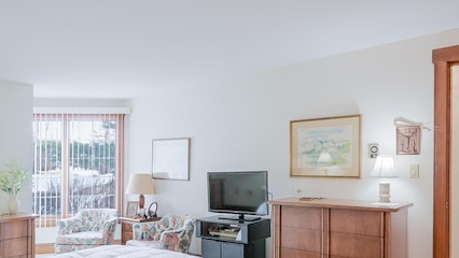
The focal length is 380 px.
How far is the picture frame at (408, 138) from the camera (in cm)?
344.1
